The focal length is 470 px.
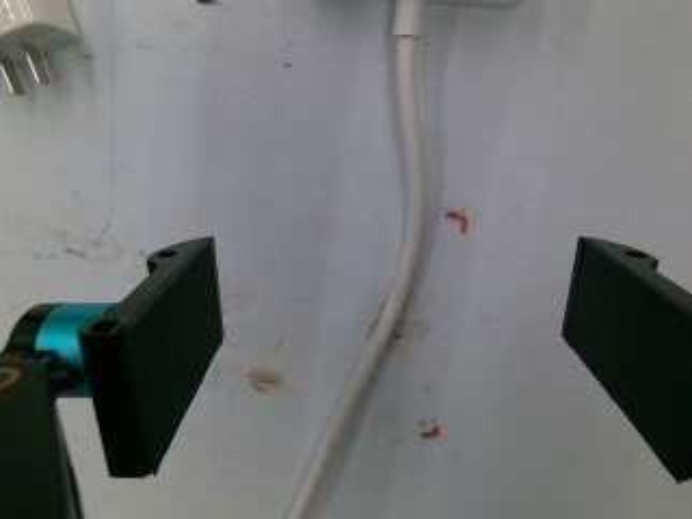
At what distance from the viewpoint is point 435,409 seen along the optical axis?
0.209 metres

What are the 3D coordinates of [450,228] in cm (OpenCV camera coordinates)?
(4.3, -1.3, 19.3)

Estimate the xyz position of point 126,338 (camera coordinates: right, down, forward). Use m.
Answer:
(-0.032, 0.012, 0.069)

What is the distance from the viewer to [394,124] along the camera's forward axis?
0.188 meters

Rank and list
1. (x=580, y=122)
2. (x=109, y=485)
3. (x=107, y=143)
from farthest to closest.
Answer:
(x=109, y=485), (x=107, y=143), (x=580, y=122)

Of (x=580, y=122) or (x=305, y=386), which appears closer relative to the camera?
(x=580, y=122)

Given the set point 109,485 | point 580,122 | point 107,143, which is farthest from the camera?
point 109,485

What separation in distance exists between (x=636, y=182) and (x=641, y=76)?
0.039m

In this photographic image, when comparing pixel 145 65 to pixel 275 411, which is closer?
pixel 145 65

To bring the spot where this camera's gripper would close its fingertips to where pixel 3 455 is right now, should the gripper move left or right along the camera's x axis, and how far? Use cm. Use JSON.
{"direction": "left", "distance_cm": 4.9}

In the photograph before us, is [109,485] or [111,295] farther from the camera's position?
[109,485]

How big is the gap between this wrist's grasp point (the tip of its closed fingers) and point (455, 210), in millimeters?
89

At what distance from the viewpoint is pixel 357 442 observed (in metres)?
0.217

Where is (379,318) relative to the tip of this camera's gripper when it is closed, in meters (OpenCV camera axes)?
(0.003, 0.018, 0.090)

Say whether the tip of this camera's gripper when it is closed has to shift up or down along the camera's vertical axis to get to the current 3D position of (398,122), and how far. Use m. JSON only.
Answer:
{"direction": "up", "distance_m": 0.063}

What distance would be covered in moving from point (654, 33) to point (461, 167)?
3.29 inches

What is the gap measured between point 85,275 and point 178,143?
0.077m

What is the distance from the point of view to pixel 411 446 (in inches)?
8.43

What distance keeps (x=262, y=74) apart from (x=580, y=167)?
13.2cm

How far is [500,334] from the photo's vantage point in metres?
0.199

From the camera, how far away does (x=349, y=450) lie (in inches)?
8.61

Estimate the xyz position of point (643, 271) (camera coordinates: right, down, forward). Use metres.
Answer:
(0.055, 0.002, 0.085)

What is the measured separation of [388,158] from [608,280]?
0.371 feet

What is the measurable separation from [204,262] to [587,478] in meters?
0.200

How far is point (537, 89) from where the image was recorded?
0.178 meters

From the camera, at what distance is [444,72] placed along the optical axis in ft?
0.595

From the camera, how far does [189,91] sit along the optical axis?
0.196 metres
